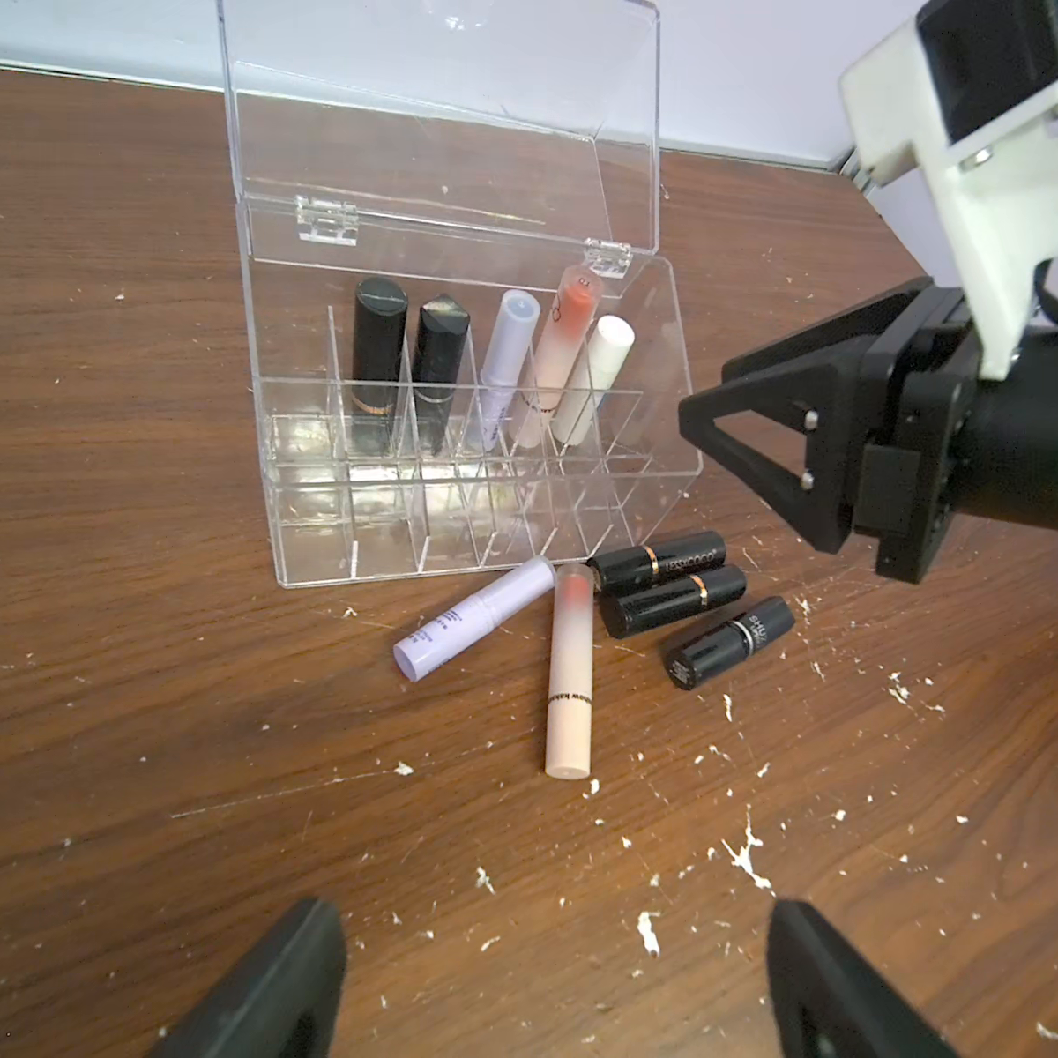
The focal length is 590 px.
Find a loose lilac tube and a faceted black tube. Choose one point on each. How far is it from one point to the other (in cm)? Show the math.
Loose lilac tube: pixel (474, 618), depth ≈ 25.6 cm
Faceted black tube: pixel (442, 367), depth ≈ 26.1 cm
Gap across the image ≈ 10.4 cm
Depth gap = 26.1 − 25.6 = 0.5 cm
Distance = √(gap across the image² + depth gap²) = √(10.4² + 0.5²) = 10.4 cm
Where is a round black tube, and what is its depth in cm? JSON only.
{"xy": [377, 358], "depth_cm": 25.7}
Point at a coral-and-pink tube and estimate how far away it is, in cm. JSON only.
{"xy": [556, 358], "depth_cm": 29.7}
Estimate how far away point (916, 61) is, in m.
0.151
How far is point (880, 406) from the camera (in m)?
0.177
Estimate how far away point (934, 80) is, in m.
0.150
